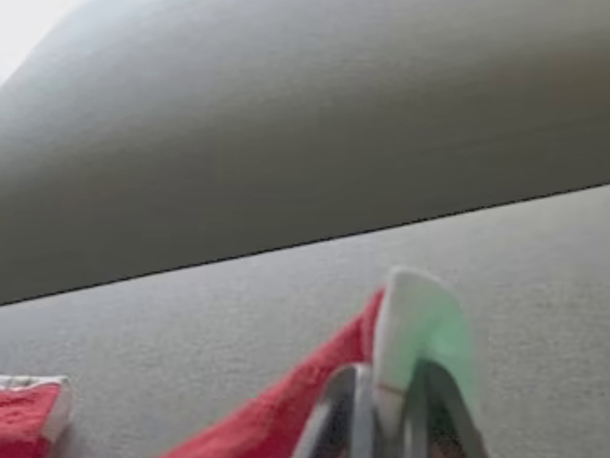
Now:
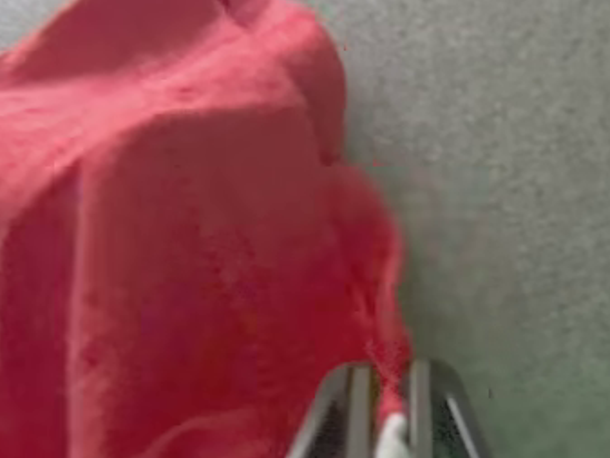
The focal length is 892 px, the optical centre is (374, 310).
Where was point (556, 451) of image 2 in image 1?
out of view
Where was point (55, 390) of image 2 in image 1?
out of view
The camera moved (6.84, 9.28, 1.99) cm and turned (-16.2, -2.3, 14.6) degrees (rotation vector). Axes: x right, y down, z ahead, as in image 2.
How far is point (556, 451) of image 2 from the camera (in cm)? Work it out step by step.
In image 1: out of view, so can't triangulate
Depth ≈ 10.2 cm
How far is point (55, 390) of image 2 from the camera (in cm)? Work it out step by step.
In image 1: out of view, so can't triangulate
Depth ≈ 11.8 cm
